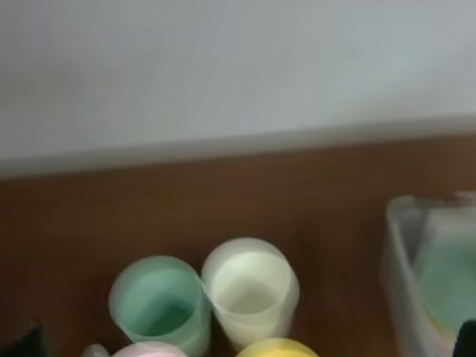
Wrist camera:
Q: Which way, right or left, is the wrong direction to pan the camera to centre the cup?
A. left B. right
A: B. right
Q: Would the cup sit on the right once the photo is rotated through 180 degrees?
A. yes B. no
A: A. yes
